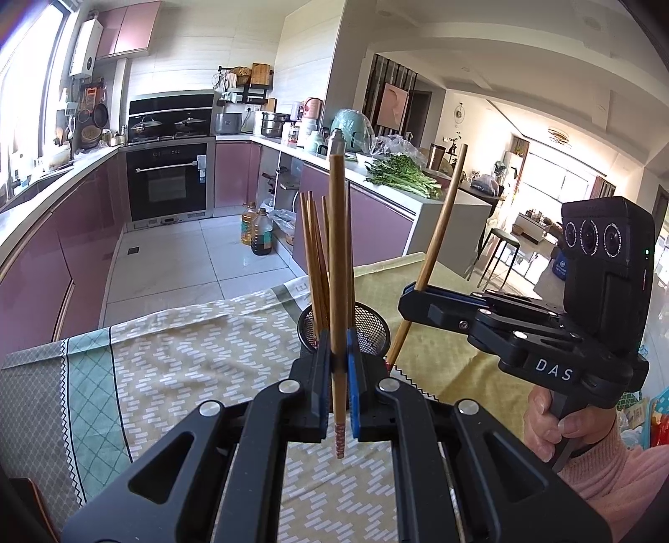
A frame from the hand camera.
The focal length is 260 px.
> Estimate the distance between the camera and the spot at <365, 314>. [centimeters] Answer in JSON.
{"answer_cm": 27}
> Say the depth of the spot at <366, 196>. [centimeters] Answer in JSON.
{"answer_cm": 98}
> Can you tell how far the spot at <378, 62> is from the camera? [centimeters] Answer in JSON.
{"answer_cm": 269}
> Please report how much more distance separates the camera from the spot at <213, 240> than from the spot at <161, 313>. [centimeters] Answer in JSON.
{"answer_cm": 161}
> distance from camera to the spot at <492, 99>? [centimeters] Answer in JSON.
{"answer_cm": 305}
